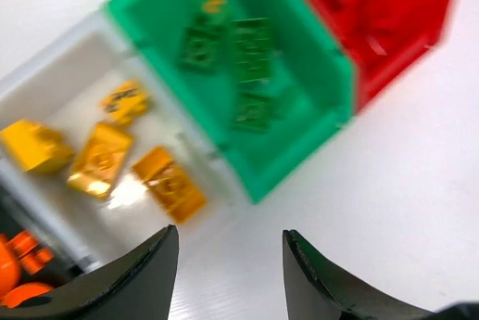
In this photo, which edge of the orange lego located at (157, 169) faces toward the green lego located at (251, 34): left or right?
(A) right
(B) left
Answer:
(A)
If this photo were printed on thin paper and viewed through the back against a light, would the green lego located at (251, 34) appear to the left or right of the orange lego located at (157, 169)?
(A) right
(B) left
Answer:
(B)
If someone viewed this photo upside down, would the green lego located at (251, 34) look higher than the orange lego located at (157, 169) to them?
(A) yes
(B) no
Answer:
(B)
